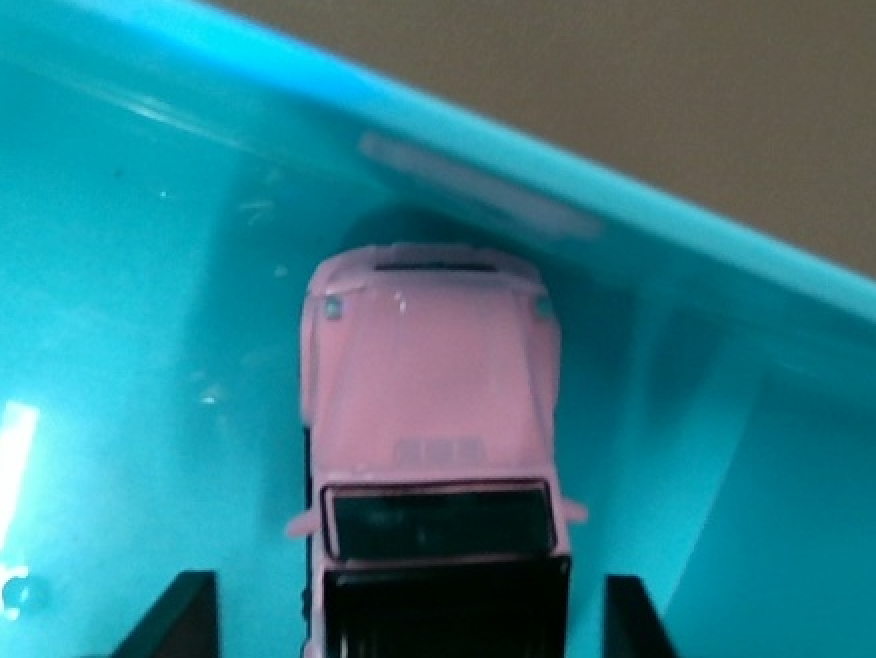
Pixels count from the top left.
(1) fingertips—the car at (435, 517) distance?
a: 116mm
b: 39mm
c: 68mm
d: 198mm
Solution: b: 39mm
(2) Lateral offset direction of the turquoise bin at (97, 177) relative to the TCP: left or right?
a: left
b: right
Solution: a: left
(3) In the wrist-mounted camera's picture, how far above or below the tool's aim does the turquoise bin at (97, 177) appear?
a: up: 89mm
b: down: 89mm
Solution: a: up: 89mm
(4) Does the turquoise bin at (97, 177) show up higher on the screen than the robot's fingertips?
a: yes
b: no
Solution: a: yes
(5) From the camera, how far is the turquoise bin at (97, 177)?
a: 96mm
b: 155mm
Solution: b: 155mm
